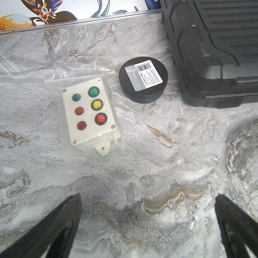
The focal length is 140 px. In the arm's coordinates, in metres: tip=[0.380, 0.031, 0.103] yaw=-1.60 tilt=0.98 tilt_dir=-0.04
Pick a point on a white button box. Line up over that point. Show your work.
White button box: at (87, 114)
Going straight down, the gripper lands at: (147, 205)
Error right in the picture ≈ -0.078 m
Error up in the picture ≈ 0.099 m
Picture right, in the arm's axes = (cos(yaw), sin(yaw)) = (cos(-1.60), sin(-1.60)) = (-0.029, -1.000)
Picture up, in the arm's axes = (-sin(yaw), cos(yaw)) = (1.000, -0.029)
Move = error right × picture right + error up × picture up = -0.078 × (-0.029, -1.000) + 0.099 × (1.000, -0.029) = (0.101, 0.075) m
Goal = tip + move = (0.380, 0.031) + (0.101, 0.075) = (0.481, 0.106) m
Length of the move = √(0.101² + 0.075²) = 0.126 m
Lined up to begin with (within 0.02 m)? 0.126 ≥ 0.02, so no
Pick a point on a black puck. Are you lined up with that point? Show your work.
Black puck: at (144, 79)
Going straight down, the gripper lands at: (147, 205)
Error right in the picture ≈ -0.005 m
Error up in the picture ≈ 0.171 m
Picture right, in the arm's axes = (cos(yaw), sin(yaw)) = (cos(-1.60), sin(-1.60)) = (-0.029, -1.000)
Picture up, in the arm's axes = (-sin(yaw), cos(yaw)) = (1.000, -0.029)
Move = error right × picture right + error up × picture up = -0.005 × (-0.029, -1.000) + 0.171 × (1.000, -0.029) = (0.171, 0.000) m
Goal = tip + move = (0.380, 0.031) + (0.171, 0.000) = (0.551, 0.031) m
Length of the move = √(0.171² + 0.000²) = 0.171 m
Lined up (within 0.02 m)? 0.171 ≥ 0.02, so no
